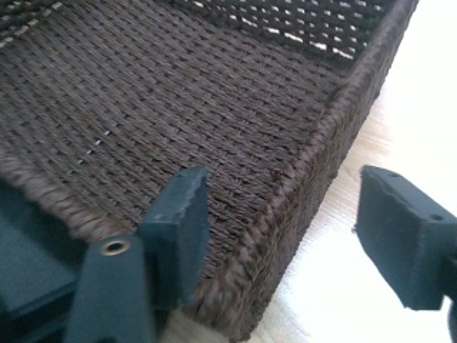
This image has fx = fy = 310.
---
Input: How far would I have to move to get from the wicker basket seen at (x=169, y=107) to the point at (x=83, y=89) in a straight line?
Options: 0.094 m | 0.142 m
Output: 0.094 m
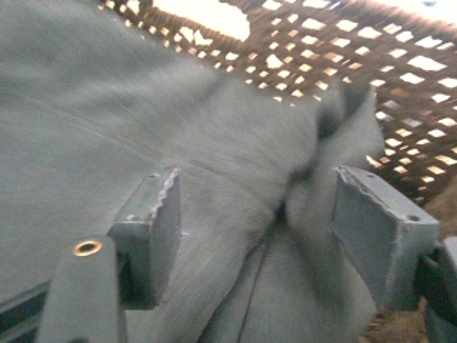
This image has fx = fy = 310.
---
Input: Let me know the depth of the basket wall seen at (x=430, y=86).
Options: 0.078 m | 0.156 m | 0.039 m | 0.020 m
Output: 0.156 m
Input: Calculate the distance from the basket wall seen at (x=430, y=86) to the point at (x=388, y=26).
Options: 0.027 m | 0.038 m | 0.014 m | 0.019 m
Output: 0.038 m
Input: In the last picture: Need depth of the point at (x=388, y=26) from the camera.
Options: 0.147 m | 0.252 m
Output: 0.147 m
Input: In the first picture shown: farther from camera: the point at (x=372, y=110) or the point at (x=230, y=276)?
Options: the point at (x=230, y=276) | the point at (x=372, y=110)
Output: the point at (x=372, y=110)
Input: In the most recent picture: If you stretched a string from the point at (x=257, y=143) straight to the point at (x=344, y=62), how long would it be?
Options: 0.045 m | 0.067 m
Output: 0.067 m
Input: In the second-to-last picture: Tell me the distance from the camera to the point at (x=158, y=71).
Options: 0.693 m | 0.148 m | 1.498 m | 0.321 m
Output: 0.321 m
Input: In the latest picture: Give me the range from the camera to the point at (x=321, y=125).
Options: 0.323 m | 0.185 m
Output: 0.185 m
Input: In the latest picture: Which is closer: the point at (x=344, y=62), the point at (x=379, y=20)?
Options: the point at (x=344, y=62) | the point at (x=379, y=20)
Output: the point at (x=379, y=20)
